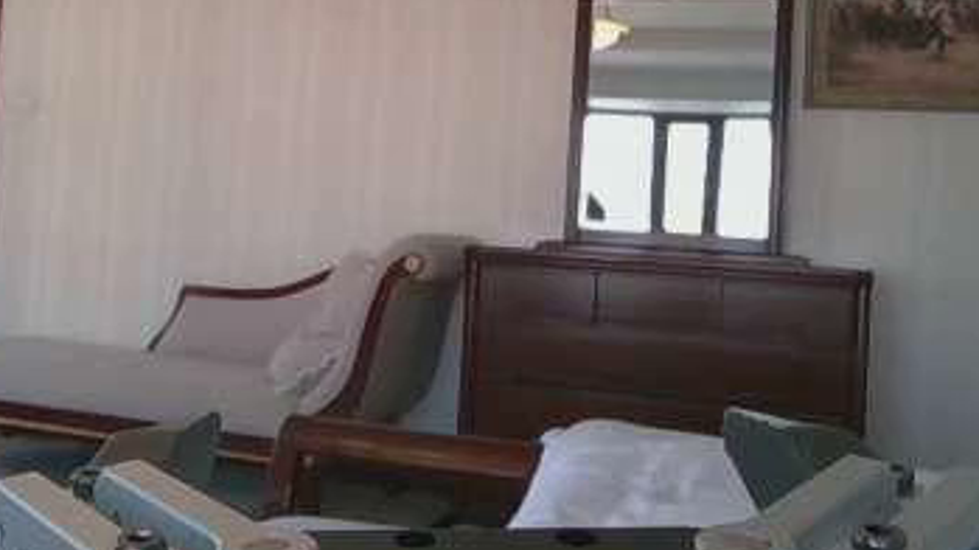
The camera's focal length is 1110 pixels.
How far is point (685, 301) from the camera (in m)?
3.146
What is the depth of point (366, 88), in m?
3.959
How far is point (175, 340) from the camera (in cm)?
399.5
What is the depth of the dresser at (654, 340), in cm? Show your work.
True size ≈ 112.4 cm
Edges: (467, 340), (868, 340)
Apparent size = 868 − 467 = 401 px
Distance = focal length × true size ÷ apparent size = 1110 × 112.4 ÷ 401 = 311.1 cm
